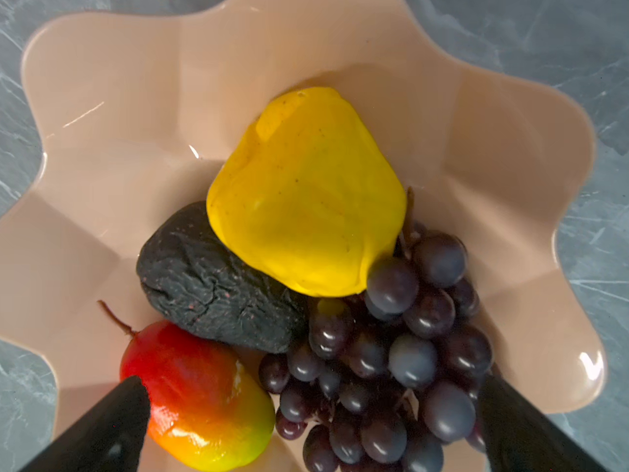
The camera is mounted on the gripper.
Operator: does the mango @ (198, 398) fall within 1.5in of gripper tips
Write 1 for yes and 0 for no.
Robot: 0
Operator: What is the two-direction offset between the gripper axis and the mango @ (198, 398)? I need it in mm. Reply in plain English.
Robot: To center the mango @ (198, 398) on the tool axis, the gripper moves 50mm left and 48mm down.
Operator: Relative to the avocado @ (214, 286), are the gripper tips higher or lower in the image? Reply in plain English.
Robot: The gripper tips are lower in the image.
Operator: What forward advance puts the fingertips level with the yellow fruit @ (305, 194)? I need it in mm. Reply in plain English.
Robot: The along-axis distance from the fingertips to the yellow fruit @ (305, 194) works out to 33mm.
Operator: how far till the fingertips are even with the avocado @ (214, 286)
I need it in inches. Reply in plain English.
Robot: The along-axis distance from the fingertips to the avocado @ (214, 286) works out to 2in.
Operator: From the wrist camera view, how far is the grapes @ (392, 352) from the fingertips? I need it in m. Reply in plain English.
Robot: The gap between the jaw tips and the grapes @ (392, 352) is about 0.04m.
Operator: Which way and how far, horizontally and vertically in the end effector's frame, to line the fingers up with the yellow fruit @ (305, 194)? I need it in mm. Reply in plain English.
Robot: The alignment correction needed for the yellow fruit @ (305, 194) in the end effector's frame is 2mm left and 43mm up.
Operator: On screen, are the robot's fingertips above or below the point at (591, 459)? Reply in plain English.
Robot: In the photo, the robot's fingertips are above the point at (591, 459).
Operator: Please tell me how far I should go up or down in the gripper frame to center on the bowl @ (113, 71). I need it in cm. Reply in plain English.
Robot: The up/down move of the end effector in its own frame that lines it up with the bowl @ (113, 71) is 7cm up.
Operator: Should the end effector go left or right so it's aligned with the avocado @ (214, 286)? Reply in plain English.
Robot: To center on the avocado @ (214, 286), the arm must translate left.
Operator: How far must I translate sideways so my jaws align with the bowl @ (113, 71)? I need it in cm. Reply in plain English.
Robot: Measured left/right from the fingertips, the bowl @ (113, 71) sits 7cm left.
